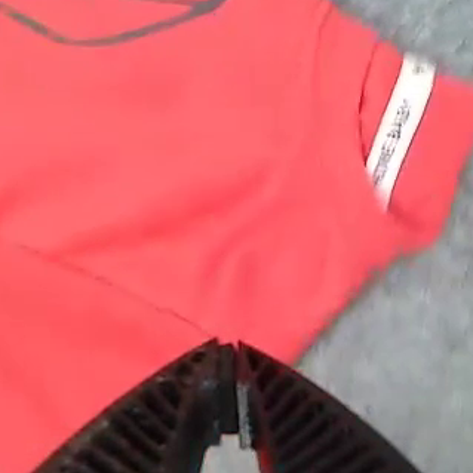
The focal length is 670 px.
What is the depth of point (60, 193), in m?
0.23
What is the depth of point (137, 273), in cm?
23.7
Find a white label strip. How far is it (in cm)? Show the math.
Pixel: (398, 123)
Endpoints: (375, 190), (423, 58)
Apparent span = √((423 - 375)² + (190 - 58)²) = 140 px
Real span ≈ 4.6 cm
Distance = focal length · real span / apparent span = 670 · 4.6 / 140 = 22.0 cm
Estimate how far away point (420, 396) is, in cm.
26.3
